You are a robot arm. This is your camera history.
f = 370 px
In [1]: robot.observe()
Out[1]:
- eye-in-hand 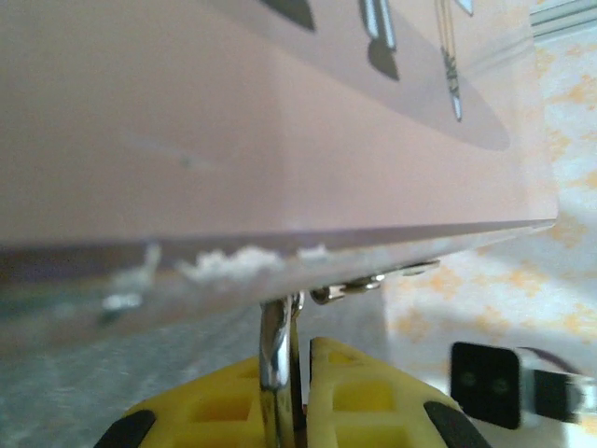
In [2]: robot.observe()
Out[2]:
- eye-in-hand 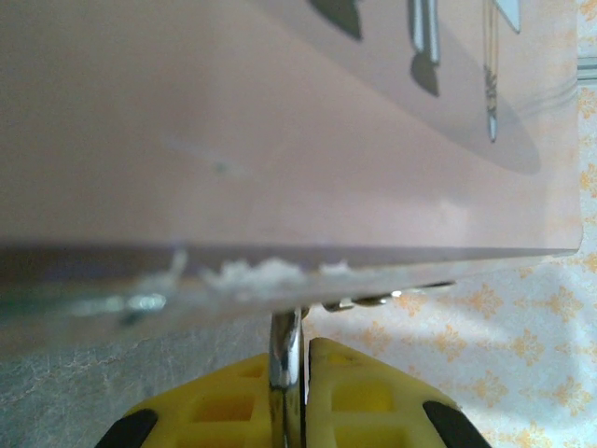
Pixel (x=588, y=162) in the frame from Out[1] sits 56.8 centimeters from the camera.
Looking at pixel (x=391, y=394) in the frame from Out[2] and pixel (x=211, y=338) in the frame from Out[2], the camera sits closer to pixel (x=391, y=394) in the frame from Out[2].
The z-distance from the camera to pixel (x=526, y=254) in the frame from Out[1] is 58.7 centimeters.
